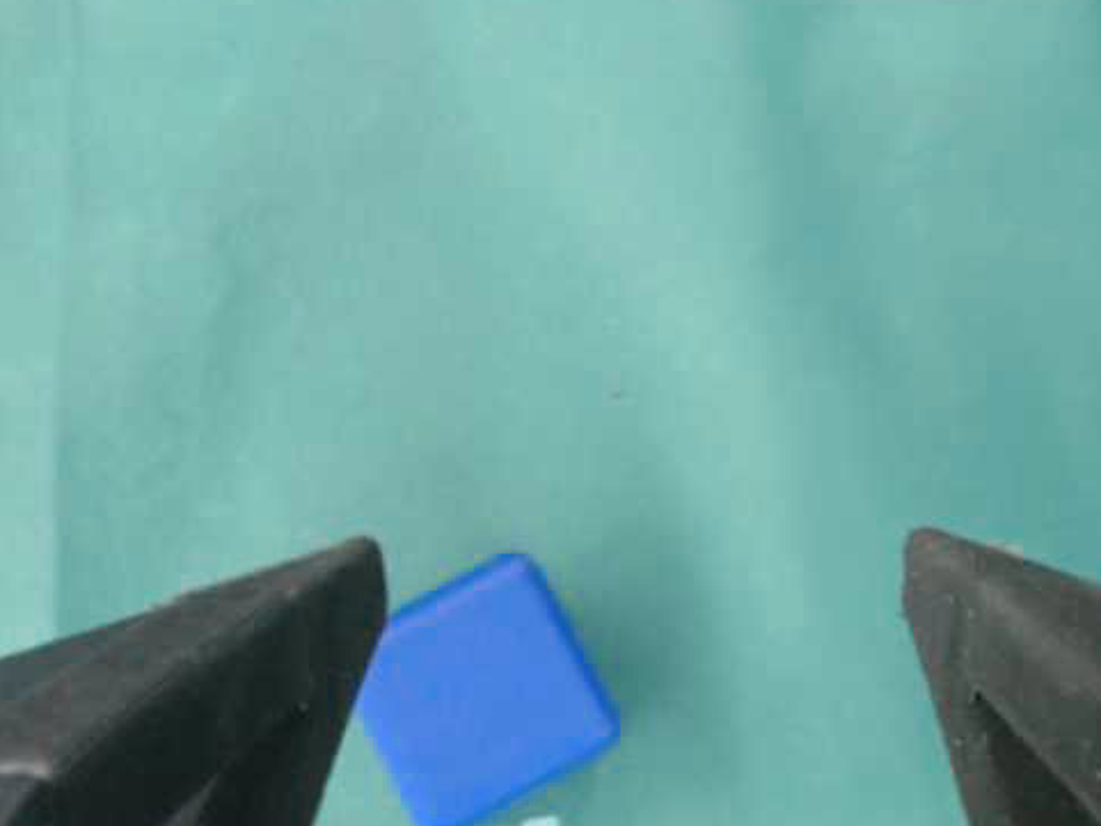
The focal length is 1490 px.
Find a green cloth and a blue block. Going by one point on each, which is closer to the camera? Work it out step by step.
Green cloth: pixel (680, 264), depth ≈ 30.5 cm
Blue block: pixel (481, 703), depth ≈ 26.3 cm
Comparison: 26.3 < 30.5
Closer: blue block
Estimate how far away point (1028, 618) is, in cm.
11.6
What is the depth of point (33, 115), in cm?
29.3
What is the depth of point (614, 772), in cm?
28.8
